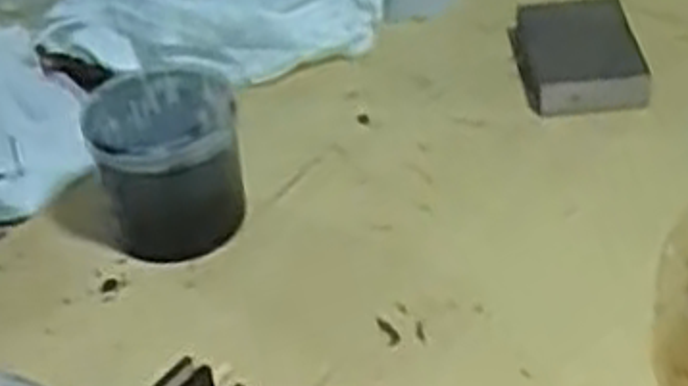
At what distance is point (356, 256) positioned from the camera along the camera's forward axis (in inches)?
27.82

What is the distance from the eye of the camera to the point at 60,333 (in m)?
0.688

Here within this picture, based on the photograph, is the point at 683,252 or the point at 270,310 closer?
the point at 683,252

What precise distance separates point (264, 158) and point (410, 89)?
0.397ft

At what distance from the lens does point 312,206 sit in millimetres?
769

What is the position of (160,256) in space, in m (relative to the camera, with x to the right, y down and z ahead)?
(-0.102, 0.035, 0.743)

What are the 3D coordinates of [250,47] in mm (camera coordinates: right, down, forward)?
(-61, -96, 868)

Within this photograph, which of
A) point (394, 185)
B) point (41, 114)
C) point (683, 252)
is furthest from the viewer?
point (41, 114)

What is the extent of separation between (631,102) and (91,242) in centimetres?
34.5

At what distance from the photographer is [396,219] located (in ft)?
2.402

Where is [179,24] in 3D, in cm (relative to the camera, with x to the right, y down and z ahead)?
(-10.6, -10.9, 85.0)

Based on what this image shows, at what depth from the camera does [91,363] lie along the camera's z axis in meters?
0.676

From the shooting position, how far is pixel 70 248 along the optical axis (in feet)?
2.373

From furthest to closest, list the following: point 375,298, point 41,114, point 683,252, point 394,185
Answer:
point 41,114 → point 394,185 → point 375,298 → point 683,252

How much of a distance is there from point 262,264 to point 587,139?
22.5cm

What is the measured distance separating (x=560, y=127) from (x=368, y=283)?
19.7cm

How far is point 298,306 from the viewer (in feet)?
2.267

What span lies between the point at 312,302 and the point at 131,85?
16.6cm

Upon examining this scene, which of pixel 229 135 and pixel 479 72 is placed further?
pixel 479 72

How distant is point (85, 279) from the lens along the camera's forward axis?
0.705 metres

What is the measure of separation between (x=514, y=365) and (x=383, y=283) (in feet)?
0.273

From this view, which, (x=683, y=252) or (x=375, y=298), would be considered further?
(x=375, y=298)

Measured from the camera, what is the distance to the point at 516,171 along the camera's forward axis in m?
0.786
